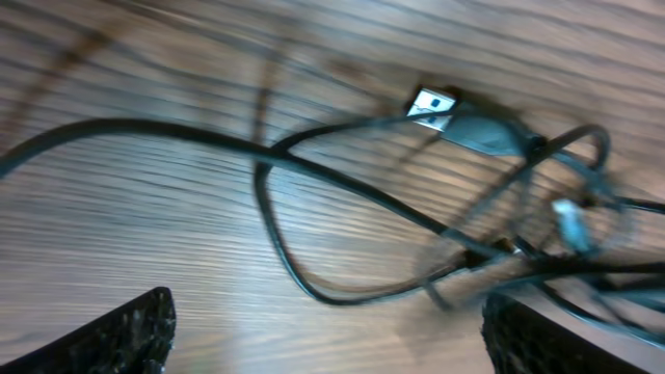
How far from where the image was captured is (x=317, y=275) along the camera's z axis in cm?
17.0

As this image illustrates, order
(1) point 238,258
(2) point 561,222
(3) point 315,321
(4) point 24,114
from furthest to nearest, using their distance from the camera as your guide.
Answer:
(3) point 315,321, (2) point 561,222, (1) point 238,258, (4) point 24,114

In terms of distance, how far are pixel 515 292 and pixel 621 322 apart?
0.497ft

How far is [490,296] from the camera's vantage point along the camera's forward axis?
21.9 centimetres

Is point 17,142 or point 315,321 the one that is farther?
point 315,321

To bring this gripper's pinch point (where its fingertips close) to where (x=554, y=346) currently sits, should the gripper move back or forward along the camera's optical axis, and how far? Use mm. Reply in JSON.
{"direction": "back", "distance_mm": 29}

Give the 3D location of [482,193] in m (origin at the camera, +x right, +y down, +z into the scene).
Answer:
(0.067, 0.003, 0.151)

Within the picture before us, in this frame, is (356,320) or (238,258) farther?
(356,320)

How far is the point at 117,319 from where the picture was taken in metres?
0.072

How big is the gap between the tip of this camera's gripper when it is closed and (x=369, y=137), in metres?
0.059

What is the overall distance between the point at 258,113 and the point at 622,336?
0.396 metres

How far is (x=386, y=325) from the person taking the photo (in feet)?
0.723

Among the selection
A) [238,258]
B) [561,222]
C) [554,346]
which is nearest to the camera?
[554,346]

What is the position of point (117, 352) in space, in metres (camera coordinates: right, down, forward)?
(-0.046, 0.035, 0.071)

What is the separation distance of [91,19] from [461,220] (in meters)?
0.156

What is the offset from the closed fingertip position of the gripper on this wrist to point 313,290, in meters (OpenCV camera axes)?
(-0.010, 0.020, 0.082)

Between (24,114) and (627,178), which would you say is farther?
(627,178)

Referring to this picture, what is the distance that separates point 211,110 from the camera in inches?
4.10

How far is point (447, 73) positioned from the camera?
109 millimetres

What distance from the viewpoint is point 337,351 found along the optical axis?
9.23 inches

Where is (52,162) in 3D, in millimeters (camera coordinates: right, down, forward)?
(-90, -8, 106)

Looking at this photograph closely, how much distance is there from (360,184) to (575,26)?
88mm

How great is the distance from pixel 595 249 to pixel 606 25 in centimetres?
14.8

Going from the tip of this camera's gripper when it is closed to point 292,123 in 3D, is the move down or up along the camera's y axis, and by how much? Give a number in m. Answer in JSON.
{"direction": "up", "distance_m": 0.055}

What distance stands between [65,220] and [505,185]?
17.7 centimetres

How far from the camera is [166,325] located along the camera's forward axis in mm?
91

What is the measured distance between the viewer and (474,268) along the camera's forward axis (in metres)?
0.192
